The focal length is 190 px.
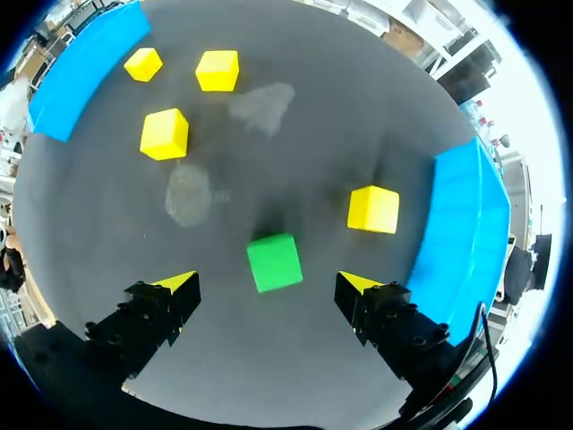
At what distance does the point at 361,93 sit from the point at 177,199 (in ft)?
0.65

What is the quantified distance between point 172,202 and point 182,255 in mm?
44

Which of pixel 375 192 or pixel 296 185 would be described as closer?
pixel 375 192

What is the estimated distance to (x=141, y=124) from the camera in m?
0.14

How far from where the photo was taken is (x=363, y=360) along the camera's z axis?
0.459ft

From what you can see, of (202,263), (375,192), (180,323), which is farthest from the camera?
(202,263)

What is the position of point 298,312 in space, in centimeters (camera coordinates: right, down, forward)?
(1.9, 8.4, 13.9)

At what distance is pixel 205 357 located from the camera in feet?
0.43

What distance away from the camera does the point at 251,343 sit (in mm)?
135

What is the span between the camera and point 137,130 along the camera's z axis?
0.14m

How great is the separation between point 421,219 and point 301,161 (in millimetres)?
136

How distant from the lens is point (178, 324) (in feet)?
0.23

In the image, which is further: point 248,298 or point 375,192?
point 248,298

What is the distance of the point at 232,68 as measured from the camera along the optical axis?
12.2 cm

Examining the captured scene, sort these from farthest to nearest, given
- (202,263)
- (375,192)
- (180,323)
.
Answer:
1. (202,263)
2. (375,192)
3. (180,323)

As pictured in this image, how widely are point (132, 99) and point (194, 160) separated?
0.411 feet

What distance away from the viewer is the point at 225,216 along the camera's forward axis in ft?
0.46

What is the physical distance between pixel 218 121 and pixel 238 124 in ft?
0.06

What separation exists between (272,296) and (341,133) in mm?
146

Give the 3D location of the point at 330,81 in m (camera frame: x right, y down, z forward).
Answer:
(0.055, -0.126, 0.151)

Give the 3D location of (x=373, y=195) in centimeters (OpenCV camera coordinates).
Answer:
(6.6, -0.9, 11.5)

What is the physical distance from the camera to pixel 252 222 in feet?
0.46

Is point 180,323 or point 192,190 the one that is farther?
point 192,190
